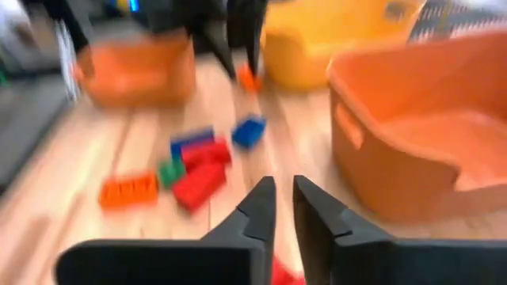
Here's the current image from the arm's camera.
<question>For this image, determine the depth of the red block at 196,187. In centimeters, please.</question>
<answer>~28.7 cm</answer>
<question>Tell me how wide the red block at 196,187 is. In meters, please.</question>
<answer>~0.035 m</answer>
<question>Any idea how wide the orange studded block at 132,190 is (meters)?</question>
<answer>~0.033 m</answer>
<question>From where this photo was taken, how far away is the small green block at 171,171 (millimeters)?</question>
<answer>~323 mm</answer>
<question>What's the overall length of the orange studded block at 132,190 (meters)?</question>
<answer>~0.066 m</answer>
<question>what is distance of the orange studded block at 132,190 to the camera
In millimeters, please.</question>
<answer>~303 mm</answer>
